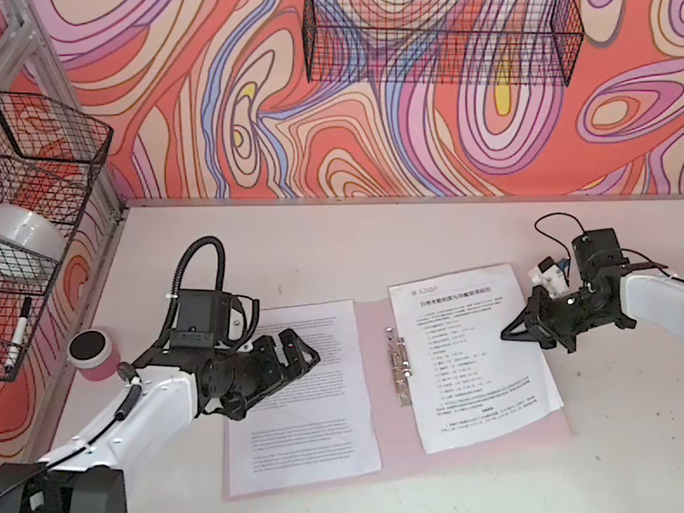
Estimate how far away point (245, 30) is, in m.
1.02
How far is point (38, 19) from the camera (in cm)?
97.3
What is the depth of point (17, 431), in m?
0.96
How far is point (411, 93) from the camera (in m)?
1.11
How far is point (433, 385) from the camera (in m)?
0.98
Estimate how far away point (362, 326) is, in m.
1.04
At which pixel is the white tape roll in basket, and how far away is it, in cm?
(22, 242), 73.7 cm
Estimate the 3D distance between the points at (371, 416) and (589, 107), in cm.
66.7
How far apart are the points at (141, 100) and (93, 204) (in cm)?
24.5
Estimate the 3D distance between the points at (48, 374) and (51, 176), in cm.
40.0
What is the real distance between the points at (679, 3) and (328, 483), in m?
0.90
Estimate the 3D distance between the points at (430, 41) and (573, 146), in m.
0.35
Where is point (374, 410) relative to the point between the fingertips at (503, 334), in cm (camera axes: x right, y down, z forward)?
-20.2, 10.5, -6.1
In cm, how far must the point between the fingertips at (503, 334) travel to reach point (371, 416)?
24.4
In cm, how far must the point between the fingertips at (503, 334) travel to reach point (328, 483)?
34.8
